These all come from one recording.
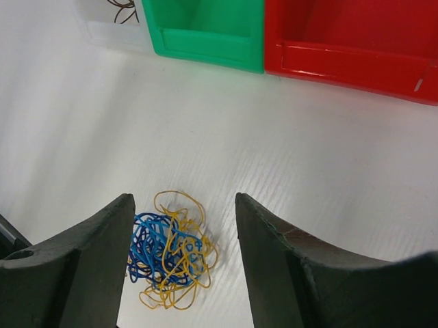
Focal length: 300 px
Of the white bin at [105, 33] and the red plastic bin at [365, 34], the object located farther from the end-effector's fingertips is the white bin.
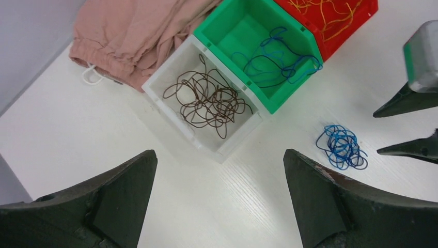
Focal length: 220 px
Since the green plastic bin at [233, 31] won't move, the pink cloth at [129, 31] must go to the right in the image to meet it.
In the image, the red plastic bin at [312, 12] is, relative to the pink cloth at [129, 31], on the right.
